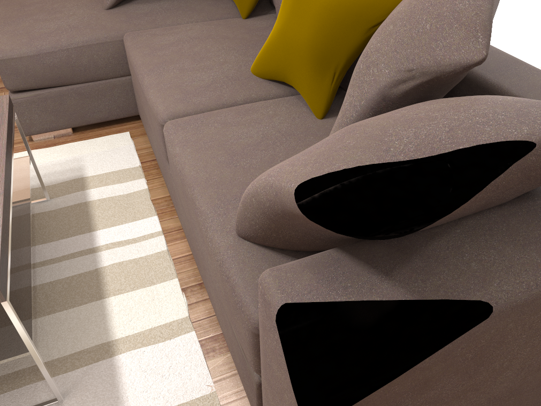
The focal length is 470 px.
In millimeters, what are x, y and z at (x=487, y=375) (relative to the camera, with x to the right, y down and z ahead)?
(475, 377, 1039)

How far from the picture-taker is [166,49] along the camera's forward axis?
89.6 inches

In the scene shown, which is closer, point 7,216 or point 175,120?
point 7,216

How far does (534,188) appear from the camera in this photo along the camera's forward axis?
3.40ft

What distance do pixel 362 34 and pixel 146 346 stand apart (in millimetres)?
1323

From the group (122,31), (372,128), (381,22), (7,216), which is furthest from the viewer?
(122,31)

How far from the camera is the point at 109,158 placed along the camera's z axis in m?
2.58

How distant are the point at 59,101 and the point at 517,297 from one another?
2486 millimetres

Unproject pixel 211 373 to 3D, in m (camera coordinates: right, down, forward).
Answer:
(-0.20, 0.57, 1.59)

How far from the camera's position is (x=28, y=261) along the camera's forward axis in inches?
64.0

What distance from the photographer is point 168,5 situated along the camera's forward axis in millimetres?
2766

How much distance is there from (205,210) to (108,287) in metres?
0.73

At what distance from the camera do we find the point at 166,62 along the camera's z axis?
216 cm

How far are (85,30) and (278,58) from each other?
125 cm

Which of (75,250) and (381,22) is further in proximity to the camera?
(75,250)

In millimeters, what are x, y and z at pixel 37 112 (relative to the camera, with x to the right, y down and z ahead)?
(-1280, -498, 2607)

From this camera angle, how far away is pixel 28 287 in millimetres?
1535

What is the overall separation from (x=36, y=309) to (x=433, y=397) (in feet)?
4.81

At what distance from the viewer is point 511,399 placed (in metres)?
1.22

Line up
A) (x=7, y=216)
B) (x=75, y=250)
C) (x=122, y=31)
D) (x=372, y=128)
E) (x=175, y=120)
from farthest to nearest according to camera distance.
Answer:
(x=122, y=31) > (x=75, y=250) > (x=175, y=120) > (x=7, y=216) > (x=372, y=128)

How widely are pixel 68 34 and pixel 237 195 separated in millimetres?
1681

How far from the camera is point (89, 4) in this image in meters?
2.76

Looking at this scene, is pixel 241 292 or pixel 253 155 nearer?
pixel 241 292
